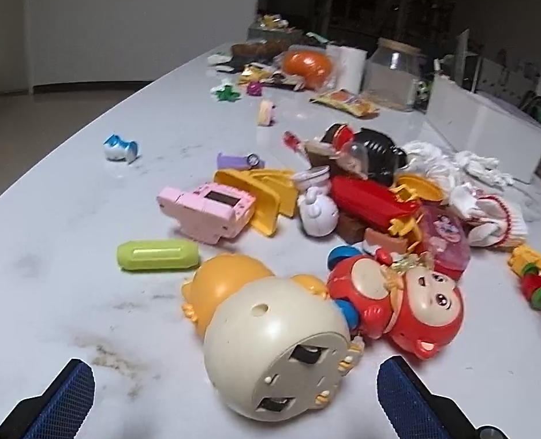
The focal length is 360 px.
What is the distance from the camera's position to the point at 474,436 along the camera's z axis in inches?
2.46

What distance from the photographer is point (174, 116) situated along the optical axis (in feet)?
1.51

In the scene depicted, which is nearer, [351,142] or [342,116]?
[351,142]

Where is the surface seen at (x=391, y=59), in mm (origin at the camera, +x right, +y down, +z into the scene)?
(259, -342, 667)

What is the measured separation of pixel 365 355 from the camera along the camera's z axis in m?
0.18

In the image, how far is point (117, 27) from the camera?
9.222 ft

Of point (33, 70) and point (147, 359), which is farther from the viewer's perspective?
point (33, 70)

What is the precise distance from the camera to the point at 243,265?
16.8cm

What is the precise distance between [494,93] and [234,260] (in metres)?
3.88

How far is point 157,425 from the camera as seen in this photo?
5.28 inches

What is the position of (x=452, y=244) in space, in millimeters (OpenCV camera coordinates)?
(137, 15, 241)

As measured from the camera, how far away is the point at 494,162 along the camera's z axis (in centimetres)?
44.8

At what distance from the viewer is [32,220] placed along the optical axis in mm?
241

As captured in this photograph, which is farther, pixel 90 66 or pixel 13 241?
pixel 90 66

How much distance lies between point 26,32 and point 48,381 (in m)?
4.12

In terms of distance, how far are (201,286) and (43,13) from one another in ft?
13.07

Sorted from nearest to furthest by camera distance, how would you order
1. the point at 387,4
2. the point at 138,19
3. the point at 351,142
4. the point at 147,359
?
the point at 147,359 < the point at 351,142 < the point at 138,19 < the point at 387,4

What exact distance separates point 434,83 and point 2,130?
3.05m

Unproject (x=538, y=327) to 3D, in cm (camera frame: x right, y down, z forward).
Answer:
(22.5, 7.9, 22.1)

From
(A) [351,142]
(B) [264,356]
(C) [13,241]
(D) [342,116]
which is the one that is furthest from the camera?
(D) [342,116]

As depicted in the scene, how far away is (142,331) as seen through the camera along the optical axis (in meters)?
0.18

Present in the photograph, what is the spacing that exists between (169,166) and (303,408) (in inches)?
10.54

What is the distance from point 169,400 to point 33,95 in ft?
13.75
